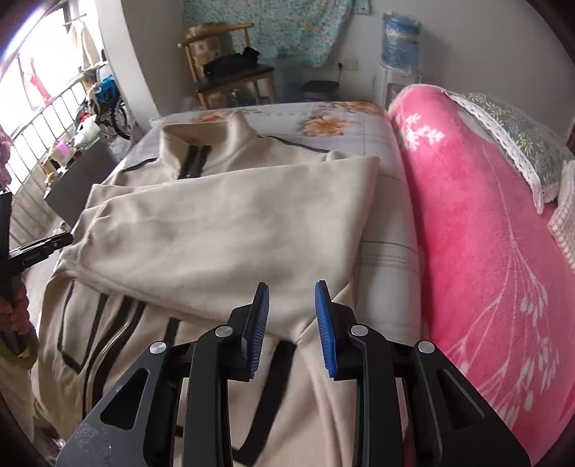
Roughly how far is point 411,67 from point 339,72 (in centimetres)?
54.4

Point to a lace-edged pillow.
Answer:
[514,144]

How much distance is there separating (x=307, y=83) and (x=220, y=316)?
1.550 m

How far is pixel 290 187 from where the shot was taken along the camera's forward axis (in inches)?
9.00

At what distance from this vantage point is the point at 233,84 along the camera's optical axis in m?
0.876

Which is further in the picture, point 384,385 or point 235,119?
point 235,119

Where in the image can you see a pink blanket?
(485, 252)

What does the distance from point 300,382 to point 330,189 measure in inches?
7.04

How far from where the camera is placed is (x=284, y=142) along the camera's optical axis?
31.2cm

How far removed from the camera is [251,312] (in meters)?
0.087

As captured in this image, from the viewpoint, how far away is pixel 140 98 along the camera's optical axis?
1041 millimetres

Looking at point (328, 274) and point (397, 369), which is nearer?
point (397, 369)

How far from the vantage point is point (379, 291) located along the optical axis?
0.571 feet

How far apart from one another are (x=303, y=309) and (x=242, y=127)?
0.854 feet

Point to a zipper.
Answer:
(108, 345)

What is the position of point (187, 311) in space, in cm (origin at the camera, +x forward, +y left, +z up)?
(17.6, 9.7, -7.0)

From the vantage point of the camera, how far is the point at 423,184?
0.268 m

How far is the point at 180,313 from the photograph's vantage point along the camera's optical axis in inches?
7.18

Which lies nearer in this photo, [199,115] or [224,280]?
[224,280]

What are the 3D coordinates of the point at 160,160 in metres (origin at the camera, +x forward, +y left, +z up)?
(0.334, 0.244, 0.137)
